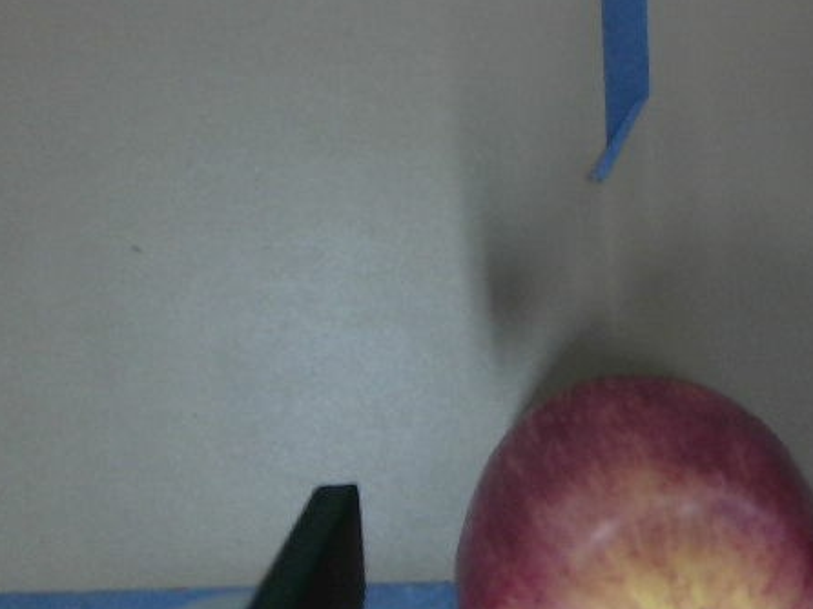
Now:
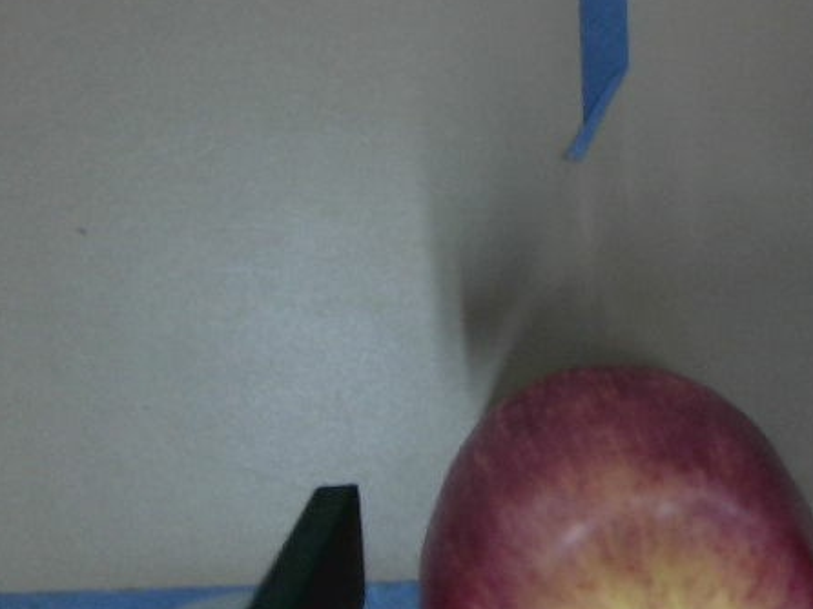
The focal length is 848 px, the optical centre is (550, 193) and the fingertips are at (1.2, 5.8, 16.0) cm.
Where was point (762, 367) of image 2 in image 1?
[779, 376]
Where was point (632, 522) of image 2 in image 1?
[657, 520]
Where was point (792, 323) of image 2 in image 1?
[806, 334]
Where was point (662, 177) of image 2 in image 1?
[683, 197]
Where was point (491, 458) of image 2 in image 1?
[523, 462]
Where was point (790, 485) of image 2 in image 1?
[805, 490]
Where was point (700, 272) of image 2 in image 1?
[719, 286]
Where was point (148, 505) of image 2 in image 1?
[196, 509]
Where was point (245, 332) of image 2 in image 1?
[288, 344]
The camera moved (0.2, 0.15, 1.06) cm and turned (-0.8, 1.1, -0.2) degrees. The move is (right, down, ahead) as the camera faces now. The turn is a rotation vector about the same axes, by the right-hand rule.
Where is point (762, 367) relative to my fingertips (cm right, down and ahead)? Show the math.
Match in image 1: (779, 376)
Lens distortion: small
Without the rotation = (779, 376) rotated by (0.8, -1.1, 0.2) degrees = (760, 364)
Parallax in y = 364 - 367 = -3 px, too small to triangulate
Estimated depth ~ 18.4 cm
Right of the camera = (x - centre x) * depth / focal length = (762 - 550) * 18.4 / 848 = 4.6 cm
Down from the camera = (y - centre y) * depth / focal length = (367 - 193) * 18.4 / 848 = 3.8 cm
From the fingertips = (right, down, depth) - fingertips = (4.6, 3.8, 18.4) - (1.2, 5.8, 16.0) = (3.4, -2.0, 2.4) cm
If I closed now, would that point be between the fingertips? no
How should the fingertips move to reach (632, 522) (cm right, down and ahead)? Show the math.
Match in image 1: (657, 520)
Lens distortion: small
Without the rotation = (657, 520) rotated by (0.8, -1.1, 0.2) degrees = (639, 506)
Parallax in y = 506 - 522 = -16 px
Pixels from centre = 506 - 193 = 313 px
Depth = (focal length * move down - pixels from centre * move ahead) / parallax = (848 * 0.15 - 313 * 1.06) / (-16) = (127.2 - 331.78) / (-16) = -204.58 / (-16) = 12.8 cm
Right of the camera = (x - centre x) * depth / focal length = (632 - 550) * 12.8 / 848 = 1.2 cm
Down from the camera = (y - centre y) * depth / focal length = (522 - 193) * 12.8 / 848 = 5.0 cm
From the fingertips = (right, down, depth) - fingertips = (1.2, 5.0, 12.8) - (1.2, 5.8, 16.0) = (0.0, -0.8, -3.2) cm
If I closed now, would that point be between the fingertips? maybe
